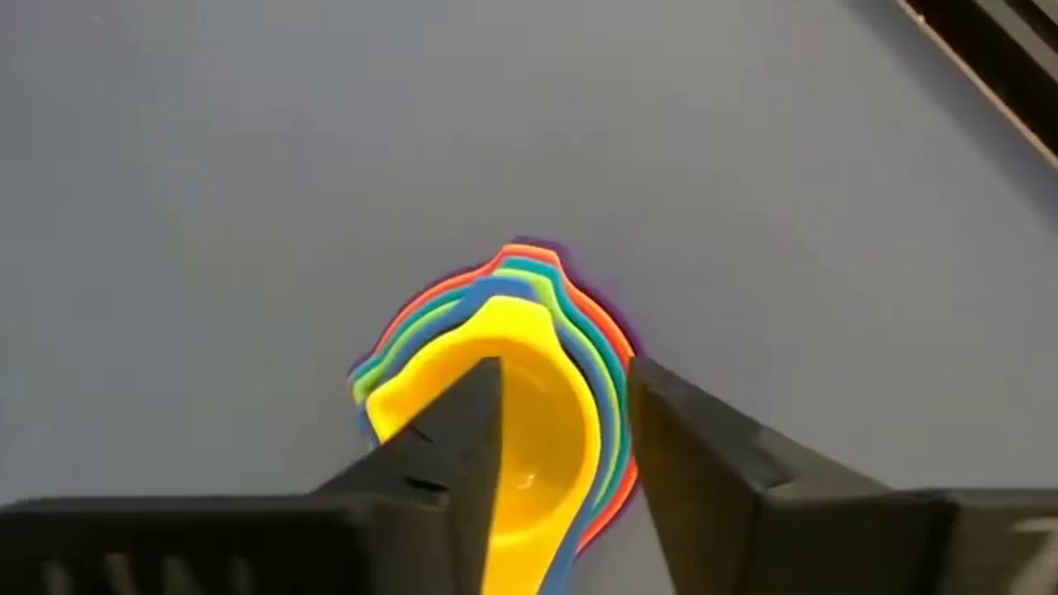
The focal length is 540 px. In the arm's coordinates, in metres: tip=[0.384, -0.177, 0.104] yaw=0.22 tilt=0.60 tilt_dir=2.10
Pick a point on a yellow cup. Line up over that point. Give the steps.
Yellow cup: pixel (529, 415)
Spot straight below the gripper: (590, 396)
Gap right in the image: about -0.017 m
Gap up in the image: about -0.006 m
Image right, in the arm's axes = (cos(yaw), sin(yaw)) = (cos(0.22), sin(0.22)) = (0.976, 0.218)
Image up, in the arm's axes = (-sin(yaw), cos(yaw)) = (-0.218, 0.976)
Move = gap right * image right + gap up * image up = -0.017 * (0.976, 0.218) + (-0.006) * (-0.218, 0.976) = (-0.015, -0.010) m
Goal = tip + move = (0.384, -0.177) + (-0.015, -0.010) = (0.369, -0.187) m
Distance to move = sqrt((-0.015)^2 + (-0.010)^2) = 0.018 m
Already lined up (within 0.02 m)? 0.018 < 0.02, so yes
